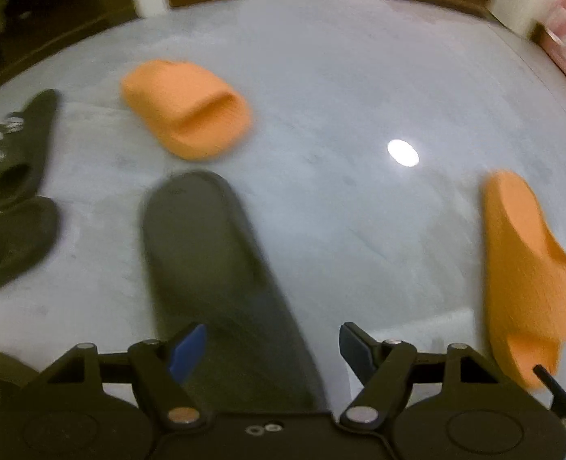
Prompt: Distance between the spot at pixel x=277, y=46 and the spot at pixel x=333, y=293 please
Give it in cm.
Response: 38.1 centimeters

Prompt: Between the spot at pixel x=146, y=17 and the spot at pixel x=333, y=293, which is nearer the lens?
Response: The spot at pixel x=333, y=293

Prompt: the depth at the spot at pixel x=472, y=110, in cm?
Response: 35.3 centimeters

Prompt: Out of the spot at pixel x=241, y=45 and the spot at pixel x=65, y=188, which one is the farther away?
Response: The spot at pixel x=241, y=45

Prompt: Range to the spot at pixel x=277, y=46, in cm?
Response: 40.8 centimeters

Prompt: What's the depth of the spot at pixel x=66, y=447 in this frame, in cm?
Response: 3.5 centimeters

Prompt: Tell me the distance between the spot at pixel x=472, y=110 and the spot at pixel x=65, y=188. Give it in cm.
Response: 55.7 centimeters

